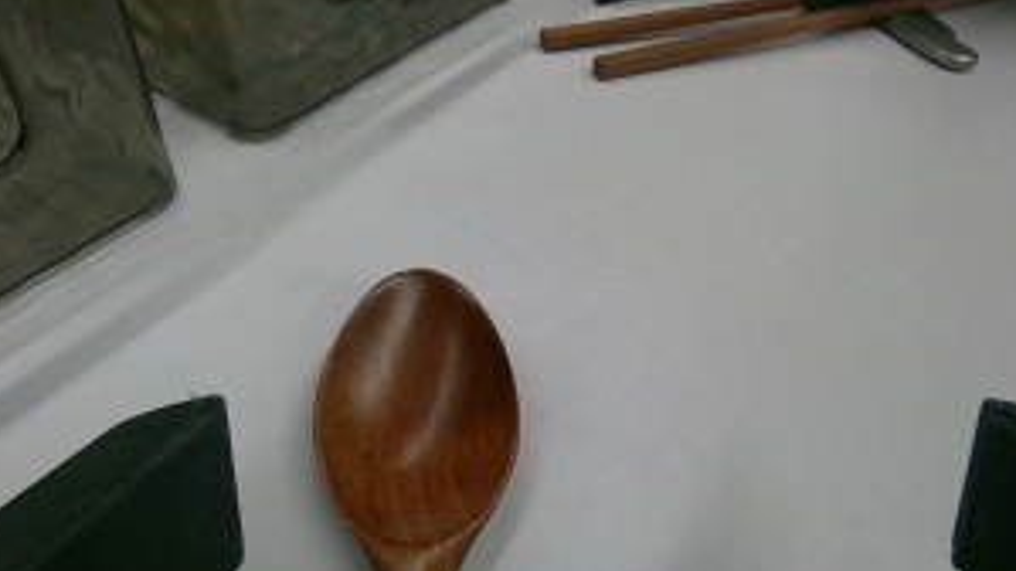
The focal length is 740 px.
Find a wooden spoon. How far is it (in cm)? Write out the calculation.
Position in the image: (416, 409)
Edges: (335, 495), (519, 425)
Apparent size = √((519 - 335)² + (495 - 425)²) = 197 px
Physical size ≈ 4.0 cm
Distance from the camera = focal length · physical size / apparent size = 740 · 4.0 / 197 = 15.0 cm
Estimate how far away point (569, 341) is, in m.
0.188
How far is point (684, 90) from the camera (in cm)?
27.7
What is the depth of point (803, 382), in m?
0.188
